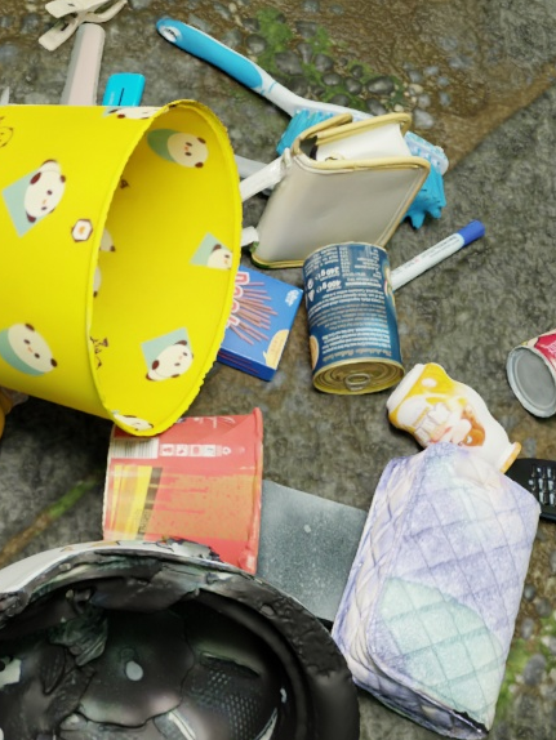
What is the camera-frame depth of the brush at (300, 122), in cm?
110.3
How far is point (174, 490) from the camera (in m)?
0.812
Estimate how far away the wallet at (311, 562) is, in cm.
89.9
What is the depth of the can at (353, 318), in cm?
99.1
